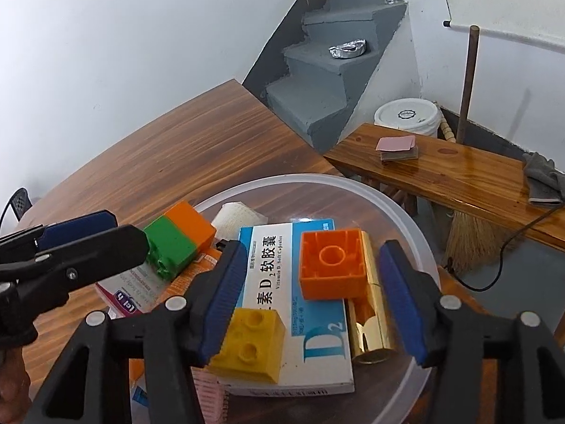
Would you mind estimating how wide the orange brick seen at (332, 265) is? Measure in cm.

My estimate is 3.1cm.

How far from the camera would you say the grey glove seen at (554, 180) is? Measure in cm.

Maybe 47.0cm.

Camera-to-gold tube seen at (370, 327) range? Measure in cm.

I'd say 12.4cm.

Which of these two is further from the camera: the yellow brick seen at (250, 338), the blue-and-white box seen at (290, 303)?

The blue-and-white box, by depth.

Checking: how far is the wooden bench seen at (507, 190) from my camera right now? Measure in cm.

Roughly 57.2cm.

